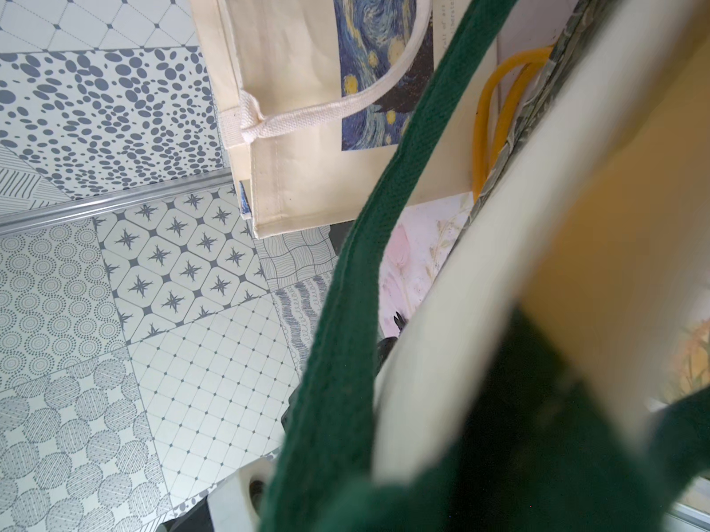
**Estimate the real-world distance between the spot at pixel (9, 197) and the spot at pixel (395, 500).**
roughly 36.3 inches

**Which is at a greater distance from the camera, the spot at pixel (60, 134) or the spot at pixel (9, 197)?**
the spot at pixel (9, 197)

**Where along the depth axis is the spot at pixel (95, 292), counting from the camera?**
roughly 27.9 inches

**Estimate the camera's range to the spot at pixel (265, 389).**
roughly 30.6 inches

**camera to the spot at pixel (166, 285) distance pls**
roughly 29.7 inches

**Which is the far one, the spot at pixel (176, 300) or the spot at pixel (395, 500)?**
the spot at pixel (176, 300)

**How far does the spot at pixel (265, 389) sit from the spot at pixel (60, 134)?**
roughly 25.0 inches

